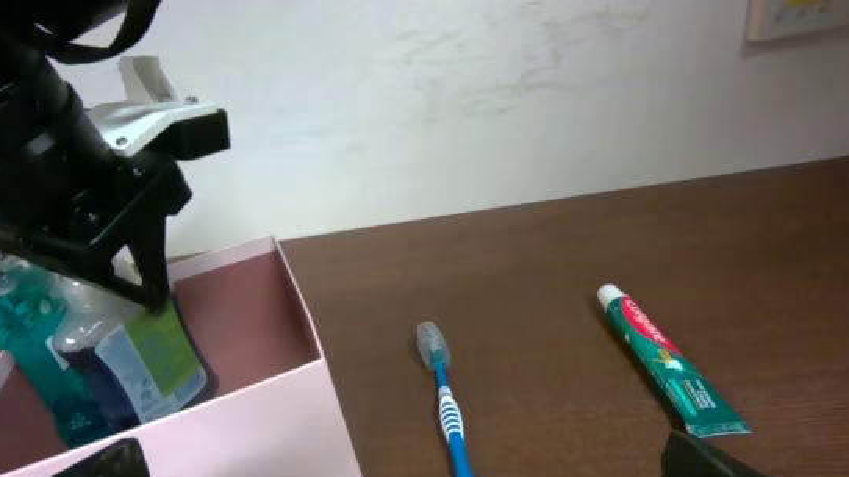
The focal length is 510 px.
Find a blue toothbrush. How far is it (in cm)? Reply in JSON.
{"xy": [435, 352], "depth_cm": 36.5}
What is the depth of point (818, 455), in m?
0.260
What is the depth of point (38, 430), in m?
0.343
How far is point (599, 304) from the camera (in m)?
0.409
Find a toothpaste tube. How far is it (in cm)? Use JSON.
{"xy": [705, 413], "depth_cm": 28.4}
